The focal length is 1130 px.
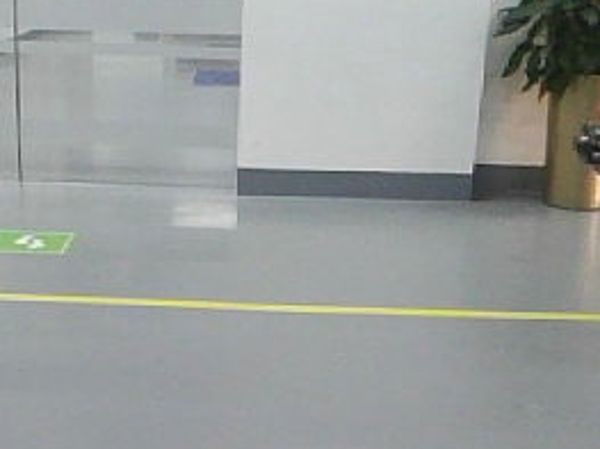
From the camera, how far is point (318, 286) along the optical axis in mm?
3337

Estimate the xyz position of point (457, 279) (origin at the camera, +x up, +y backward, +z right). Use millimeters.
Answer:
(-170, -3475, 475)

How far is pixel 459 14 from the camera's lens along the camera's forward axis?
4381mm

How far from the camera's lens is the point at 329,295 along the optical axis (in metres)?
3.25

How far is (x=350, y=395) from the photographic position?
253.5cm

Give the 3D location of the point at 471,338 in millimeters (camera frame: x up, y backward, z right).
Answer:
(-299, -2960, 441)

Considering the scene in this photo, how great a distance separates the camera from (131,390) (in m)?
2.50

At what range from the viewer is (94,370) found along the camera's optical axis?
2.60 meters

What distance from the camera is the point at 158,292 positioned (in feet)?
10.49

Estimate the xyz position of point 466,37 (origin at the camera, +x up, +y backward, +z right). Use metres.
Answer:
(0.700, -4.400, 0.622)

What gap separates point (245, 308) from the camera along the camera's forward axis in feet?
10.16

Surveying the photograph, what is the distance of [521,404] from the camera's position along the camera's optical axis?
2544 mm
